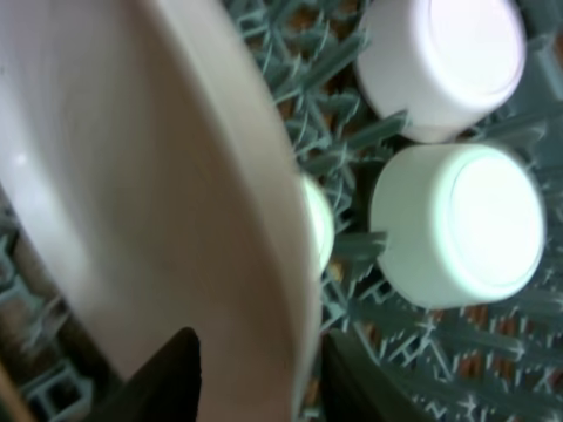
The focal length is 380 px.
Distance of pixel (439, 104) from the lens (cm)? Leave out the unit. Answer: 23.0
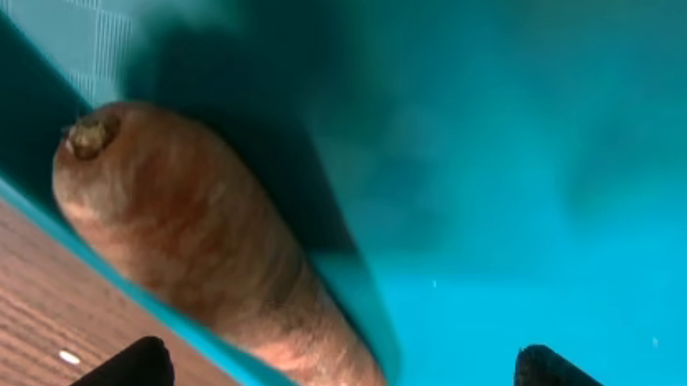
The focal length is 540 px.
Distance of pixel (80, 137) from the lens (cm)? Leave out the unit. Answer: 7.4
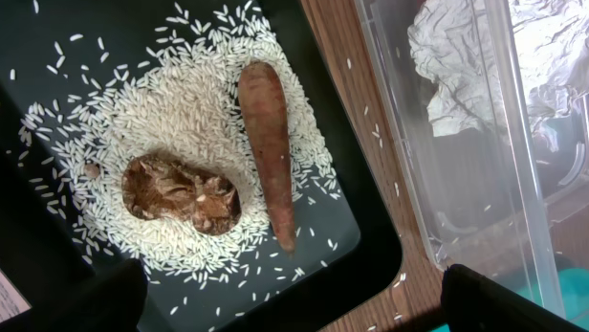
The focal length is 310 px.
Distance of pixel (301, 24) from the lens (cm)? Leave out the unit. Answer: 16.4
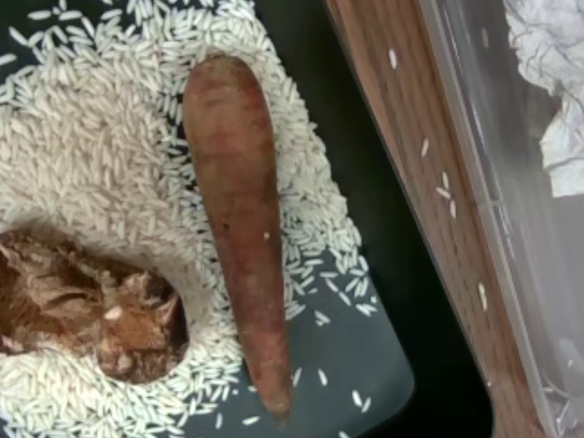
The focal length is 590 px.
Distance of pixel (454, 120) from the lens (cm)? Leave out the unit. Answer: 21.8
